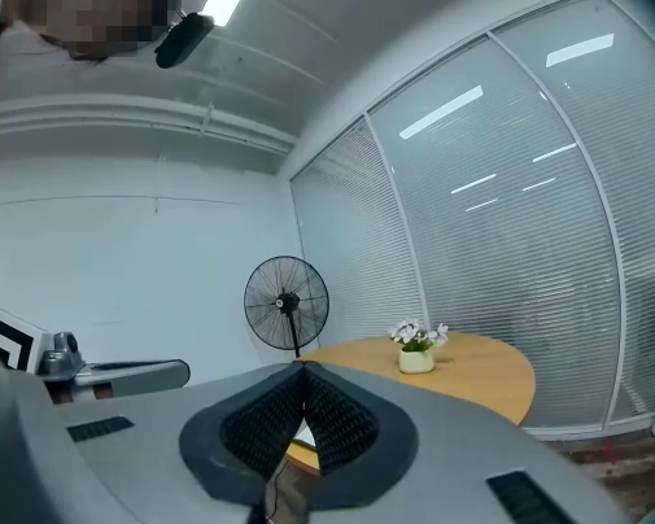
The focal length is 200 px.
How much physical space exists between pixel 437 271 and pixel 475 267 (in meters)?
0.213

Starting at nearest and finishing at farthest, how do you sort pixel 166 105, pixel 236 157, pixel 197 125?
1. pixel 166 105
2. pixel 197 125
3. pixel 236 157

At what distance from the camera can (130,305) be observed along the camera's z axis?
1052mm

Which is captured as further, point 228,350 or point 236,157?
point 236,157

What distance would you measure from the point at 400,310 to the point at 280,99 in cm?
257.6

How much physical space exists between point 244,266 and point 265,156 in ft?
4.911

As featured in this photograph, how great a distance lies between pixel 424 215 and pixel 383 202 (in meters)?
0.310

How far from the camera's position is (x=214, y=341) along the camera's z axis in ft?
4.586

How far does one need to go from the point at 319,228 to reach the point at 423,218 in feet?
3.028

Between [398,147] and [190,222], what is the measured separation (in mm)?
1817

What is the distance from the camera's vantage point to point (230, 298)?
157.8 centimetres

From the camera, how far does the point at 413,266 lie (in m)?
1.196

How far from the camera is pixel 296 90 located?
188.0 centimetres

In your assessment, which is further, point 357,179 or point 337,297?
point 337,297

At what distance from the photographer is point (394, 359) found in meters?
0.764

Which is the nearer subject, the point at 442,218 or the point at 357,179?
the point at 442,218

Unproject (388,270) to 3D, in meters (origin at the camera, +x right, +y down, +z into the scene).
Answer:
(0.416, 0.057, 1.318)

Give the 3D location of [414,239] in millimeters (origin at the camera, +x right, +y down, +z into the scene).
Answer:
(544, -141, 1184)

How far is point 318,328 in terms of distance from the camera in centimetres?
158.3

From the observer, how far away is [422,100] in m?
1.037

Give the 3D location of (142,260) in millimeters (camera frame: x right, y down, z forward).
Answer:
(-1503, -22, 1185)

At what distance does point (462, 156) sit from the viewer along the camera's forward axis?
0.933 m

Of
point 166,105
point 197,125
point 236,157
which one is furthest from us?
point 236,157
